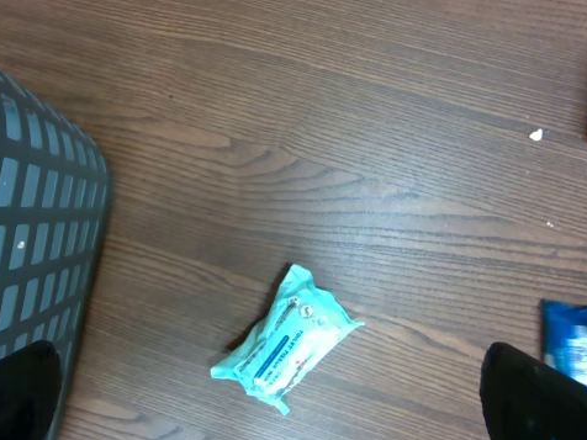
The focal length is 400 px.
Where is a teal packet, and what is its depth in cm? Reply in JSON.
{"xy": [306, 324], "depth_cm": 35.6}
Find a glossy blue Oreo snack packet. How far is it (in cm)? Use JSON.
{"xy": [580, 351], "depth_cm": 35.2}
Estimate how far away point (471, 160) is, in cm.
38.2
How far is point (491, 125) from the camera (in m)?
0.38
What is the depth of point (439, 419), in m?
0.39
